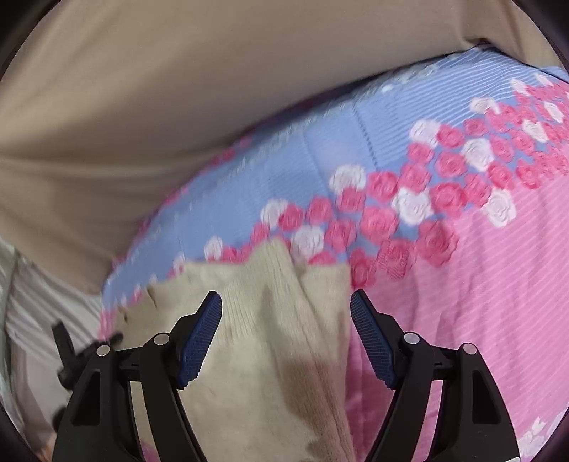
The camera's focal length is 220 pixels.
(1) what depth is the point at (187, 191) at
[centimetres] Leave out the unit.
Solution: 45.0
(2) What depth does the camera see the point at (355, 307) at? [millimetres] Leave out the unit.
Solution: 108
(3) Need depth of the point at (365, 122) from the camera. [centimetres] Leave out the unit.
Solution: 20.9
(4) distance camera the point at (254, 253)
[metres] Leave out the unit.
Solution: 0.217
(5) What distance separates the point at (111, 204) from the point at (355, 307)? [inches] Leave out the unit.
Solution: 24.5
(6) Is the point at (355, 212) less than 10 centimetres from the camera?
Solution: Nope
